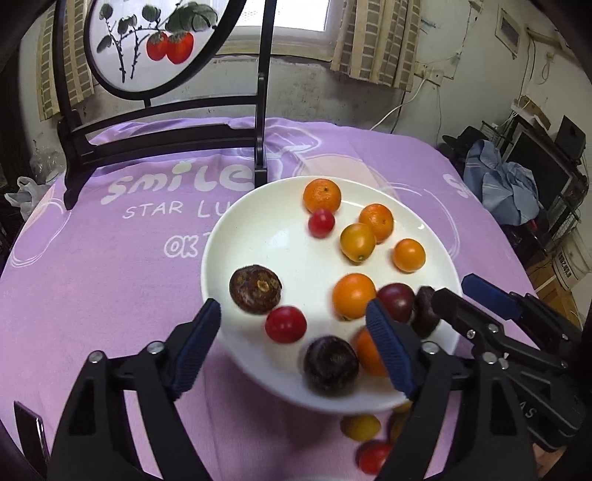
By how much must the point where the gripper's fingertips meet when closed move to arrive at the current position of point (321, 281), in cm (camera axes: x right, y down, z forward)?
(2.8, 0.0, 8.3)

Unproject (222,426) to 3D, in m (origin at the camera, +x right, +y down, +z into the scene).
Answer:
(-0.052, 0.136, 0.123)

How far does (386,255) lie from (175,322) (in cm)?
22.4

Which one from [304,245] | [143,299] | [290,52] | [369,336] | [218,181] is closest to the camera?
[369,336]

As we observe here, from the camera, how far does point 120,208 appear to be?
0.791 ft

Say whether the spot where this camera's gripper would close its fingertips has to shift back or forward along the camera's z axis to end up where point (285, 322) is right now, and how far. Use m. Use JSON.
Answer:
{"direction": "forward", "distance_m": 0.024}

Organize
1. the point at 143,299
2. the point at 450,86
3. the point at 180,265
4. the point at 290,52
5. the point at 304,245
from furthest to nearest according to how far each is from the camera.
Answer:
1. the point at 450,86
2. the point at 290,52
3. the point at 304,245
4. the point at 180,265
5. the point at 143,299

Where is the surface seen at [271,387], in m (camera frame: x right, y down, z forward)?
(-0.013, 0.090, 0.121)

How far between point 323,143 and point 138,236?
328 mm

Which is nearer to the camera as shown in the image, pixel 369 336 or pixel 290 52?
pixel 369 336

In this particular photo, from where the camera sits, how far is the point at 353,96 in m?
0.813

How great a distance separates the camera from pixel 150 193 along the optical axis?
262 mm

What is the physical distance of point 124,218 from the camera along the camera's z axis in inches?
9.08

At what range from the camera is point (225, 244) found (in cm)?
20.4

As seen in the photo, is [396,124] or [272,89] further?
[396,124]

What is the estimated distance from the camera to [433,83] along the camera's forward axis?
0.737 metres

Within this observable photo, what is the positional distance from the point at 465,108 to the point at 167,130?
1.376 meters

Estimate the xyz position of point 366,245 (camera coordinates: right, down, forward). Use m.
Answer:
(0.070, 0.002, 0.209)

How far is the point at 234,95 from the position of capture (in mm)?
256

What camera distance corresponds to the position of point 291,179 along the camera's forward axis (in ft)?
0.859

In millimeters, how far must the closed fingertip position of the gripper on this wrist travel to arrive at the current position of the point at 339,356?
57

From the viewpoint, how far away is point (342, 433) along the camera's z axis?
0.128 m

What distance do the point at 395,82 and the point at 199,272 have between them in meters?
0.894

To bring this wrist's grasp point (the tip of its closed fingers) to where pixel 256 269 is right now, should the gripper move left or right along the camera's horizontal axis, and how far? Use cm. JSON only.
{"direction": "left", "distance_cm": 2.9}

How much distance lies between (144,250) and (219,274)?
0.345 feet

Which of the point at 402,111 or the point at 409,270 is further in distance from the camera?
the point at 402,111

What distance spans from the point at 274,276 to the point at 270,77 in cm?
87.4
